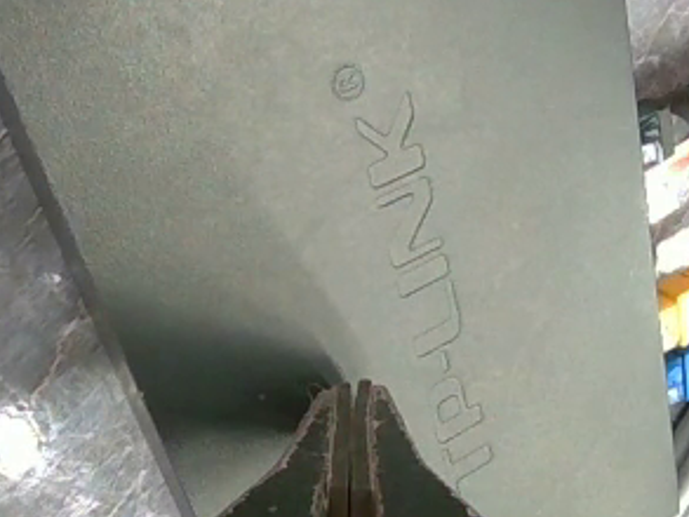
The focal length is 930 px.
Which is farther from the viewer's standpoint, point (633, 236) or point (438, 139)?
point (633, 236)

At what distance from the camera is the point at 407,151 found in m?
0.14

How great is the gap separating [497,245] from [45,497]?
90 millimetres

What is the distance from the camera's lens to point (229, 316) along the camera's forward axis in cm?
13.8

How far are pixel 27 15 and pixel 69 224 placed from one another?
0.03 metres

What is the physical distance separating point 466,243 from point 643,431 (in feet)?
0.22

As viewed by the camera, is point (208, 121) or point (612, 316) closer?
point (208, 121)

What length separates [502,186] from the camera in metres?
0.15

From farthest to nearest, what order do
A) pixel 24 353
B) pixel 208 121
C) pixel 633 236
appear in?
pixel 633 236 → pixel 24 353 → pixel 208 121

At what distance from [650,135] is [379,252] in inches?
2.52

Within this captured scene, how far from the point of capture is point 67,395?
6.16 inches

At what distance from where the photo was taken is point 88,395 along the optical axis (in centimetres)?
15.8

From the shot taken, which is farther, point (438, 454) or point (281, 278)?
point (438, 454)

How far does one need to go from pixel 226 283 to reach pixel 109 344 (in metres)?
0.02

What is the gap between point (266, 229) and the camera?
0.448 feet

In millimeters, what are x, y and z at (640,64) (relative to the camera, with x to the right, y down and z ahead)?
(63, -41, 196)

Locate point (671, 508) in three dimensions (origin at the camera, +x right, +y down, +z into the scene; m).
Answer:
(0.073, 0.056, 0.203)

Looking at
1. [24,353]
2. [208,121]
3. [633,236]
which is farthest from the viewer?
[633,236]

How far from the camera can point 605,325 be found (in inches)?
6.97

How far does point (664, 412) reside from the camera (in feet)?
0.63

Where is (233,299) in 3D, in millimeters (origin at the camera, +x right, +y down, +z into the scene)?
(-16, 6, 137)

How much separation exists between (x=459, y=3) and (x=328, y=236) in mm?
41

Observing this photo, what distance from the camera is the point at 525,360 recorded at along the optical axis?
169 mm
